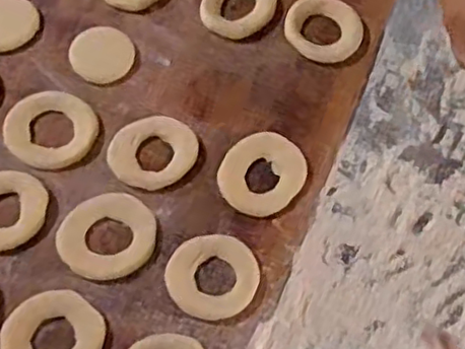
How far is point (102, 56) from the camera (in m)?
0.674
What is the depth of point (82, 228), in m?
0.588
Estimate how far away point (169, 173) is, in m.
0.628
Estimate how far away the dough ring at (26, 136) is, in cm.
63.4
